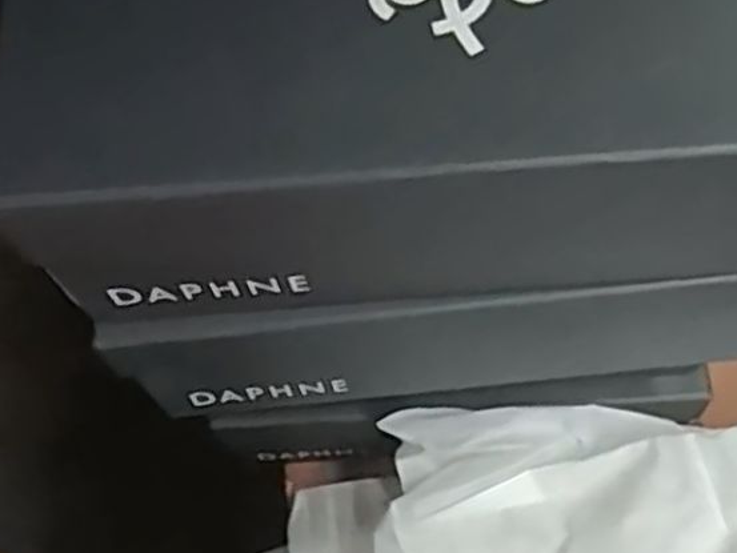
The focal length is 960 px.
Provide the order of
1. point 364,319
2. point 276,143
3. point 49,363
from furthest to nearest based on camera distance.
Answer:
1. point 49,363
2. point 364,319
3. point 276,143

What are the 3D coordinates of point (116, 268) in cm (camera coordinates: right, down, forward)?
(-8.7, -0.2, 34.6)

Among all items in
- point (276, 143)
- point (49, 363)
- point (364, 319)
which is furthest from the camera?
point (49, 363)

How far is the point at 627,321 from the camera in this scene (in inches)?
16.09

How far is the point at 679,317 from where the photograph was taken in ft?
1.339

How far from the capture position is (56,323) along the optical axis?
4.943 ft

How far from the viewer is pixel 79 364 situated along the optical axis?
153.6 cm

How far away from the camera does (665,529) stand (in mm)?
501

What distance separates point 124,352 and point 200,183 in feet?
0.394

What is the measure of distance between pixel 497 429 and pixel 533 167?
27.1 centimetres

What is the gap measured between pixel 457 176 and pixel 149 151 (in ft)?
0.315

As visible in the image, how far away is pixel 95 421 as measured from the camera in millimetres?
1571

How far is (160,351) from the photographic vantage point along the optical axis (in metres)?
0.396

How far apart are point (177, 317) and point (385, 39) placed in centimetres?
14.0

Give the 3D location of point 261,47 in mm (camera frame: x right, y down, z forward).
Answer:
(-34, -74, 325)

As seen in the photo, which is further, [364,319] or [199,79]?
[364,319]

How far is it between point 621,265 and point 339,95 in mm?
128

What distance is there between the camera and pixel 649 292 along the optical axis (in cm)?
38.3

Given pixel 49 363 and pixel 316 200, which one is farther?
pixel 49 363

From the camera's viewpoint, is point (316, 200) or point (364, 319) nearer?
point (316, 200)

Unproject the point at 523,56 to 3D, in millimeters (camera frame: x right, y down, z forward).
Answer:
(51, -71, 312)

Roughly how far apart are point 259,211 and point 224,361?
12.5 cm

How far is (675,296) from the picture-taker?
0.387 meters
